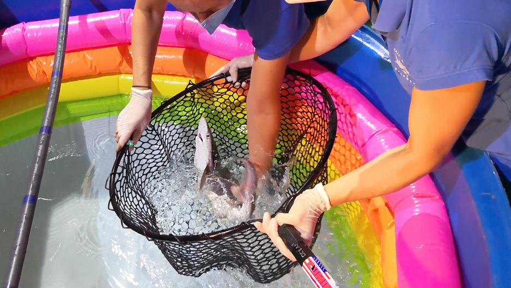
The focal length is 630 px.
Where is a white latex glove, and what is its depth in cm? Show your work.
Position in the image: (297, 218)
Endpoints: (271, 239), (326, 194)
Apparent size = sqrt((326 - 271)^2 + (239 - 194)^2) = 71 px
Actual size: about 14.1 cm
Distance from the camera = focal length * actual size / apparent size = 630 * 14.1 / 71 = 125.1 cm
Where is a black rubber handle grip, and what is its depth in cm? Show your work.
Position in the image: (294, 243)
Endpoints: (281, 225), (306, 258)
Apparent size = sqrt((306 - 281)^2 + (258 - 225)^2) = 41 px
Actual size: about 7.9 cm
Distance from the camera = focal length * actual size / apparent size = 630 * 7.9 / 41 = 121.4 cm
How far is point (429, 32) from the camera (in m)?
0.948
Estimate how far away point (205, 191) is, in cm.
164.9
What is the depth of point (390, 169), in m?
1.147
